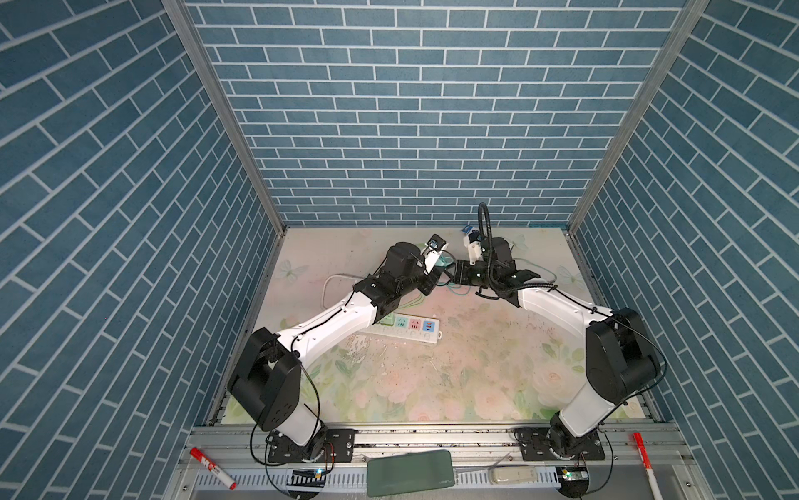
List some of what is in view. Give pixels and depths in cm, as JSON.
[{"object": "red white pen", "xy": [647, 461], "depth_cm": 72.5}]
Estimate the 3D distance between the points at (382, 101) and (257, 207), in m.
0.600
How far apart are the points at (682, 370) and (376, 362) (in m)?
0.787
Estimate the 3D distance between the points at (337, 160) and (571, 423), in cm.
98.6
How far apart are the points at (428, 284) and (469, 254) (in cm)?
16.2
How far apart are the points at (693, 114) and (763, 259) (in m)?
0.378
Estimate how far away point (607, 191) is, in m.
1.077
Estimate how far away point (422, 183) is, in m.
1.122
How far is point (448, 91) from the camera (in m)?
0.872
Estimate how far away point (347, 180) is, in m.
1.109
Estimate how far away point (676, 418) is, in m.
0.790
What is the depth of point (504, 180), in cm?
111.1
